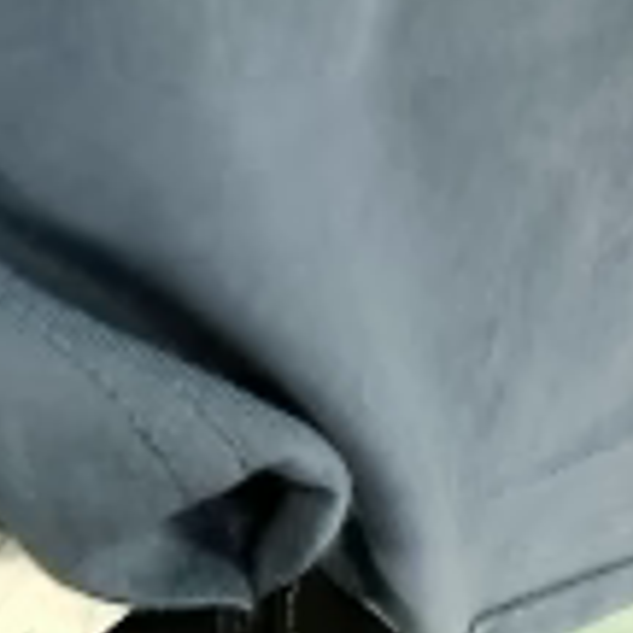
Next: the point at (630, 108) or the point at (126, 20), which is closer to the camera? Tell me briefly.
The closer one is the point at (126, 20).

Find the distance between the point at (126, 20) and the point at (337, 55). (Unit: m) Tell me briefly.
The distance is about 0.028m.

what depth is the point at (337, 55) at
(Unit: m) Tell me briefly.
It's about 0.147m away.

Depth comparison between the point at (495, 196) and the point at (196, 319): which is farther? Tell me briefly.
The point at (495, 196) is further.

How far away from the viewer does the point at (219, 167) sit? (Unit: m) Tell me briefly.
That's 0.141m.

what is distance between the point at (219, 73) and the point at (196, 319)
(Unit: m) Tell me briefly.
Approximately 0.026m.

What's the depth to the point at (219, 73)? (Unit: m) Tell me briefly.
I'd estimate 0.136m.

